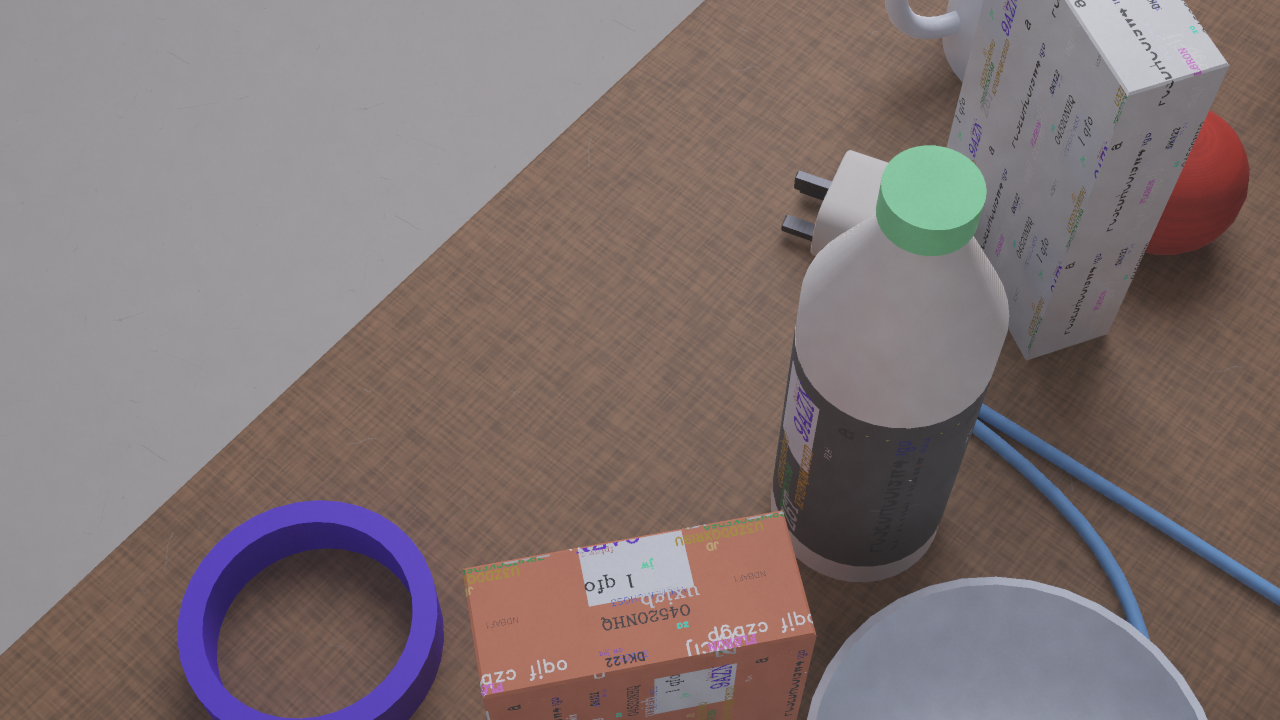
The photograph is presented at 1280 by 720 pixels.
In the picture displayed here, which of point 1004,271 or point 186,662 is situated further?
point 1004,271

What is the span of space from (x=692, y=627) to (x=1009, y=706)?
0.201m

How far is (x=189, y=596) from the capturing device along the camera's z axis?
2.011 ft

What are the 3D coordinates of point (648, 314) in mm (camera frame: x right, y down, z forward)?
(4, -19, 703)

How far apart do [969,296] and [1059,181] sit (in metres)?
0.129

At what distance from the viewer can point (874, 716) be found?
23.64 inches

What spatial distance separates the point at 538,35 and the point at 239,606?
1.460 metres

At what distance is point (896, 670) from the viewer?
1.983 feet

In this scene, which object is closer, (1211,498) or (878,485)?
(878,485)

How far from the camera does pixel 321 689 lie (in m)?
0.620

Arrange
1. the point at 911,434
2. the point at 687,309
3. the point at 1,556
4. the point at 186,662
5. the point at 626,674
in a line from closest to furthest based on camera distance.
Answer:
the point at 626,674, the point at 911,434, the point at 186,662, the point at 687,309, the point at 1,556

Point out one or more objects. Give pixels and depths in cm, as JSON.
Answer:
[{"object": "box", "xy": [1078, 149], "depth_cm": 58.9}, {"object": "bottle", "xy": [889, 371], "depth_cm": 51.3}]

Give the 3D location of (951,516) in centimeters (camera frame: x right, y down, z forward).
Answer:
(12.2, 6.1, 65.5)

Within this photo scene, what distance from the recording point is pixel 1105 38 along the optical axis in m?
0.556

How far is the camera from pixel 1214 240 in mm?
721

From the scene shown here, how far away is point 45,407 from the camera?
1.755 m

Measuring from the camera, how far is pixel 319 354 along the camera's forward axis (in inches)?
70.37

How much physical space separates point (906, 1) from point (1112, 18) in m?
0.175
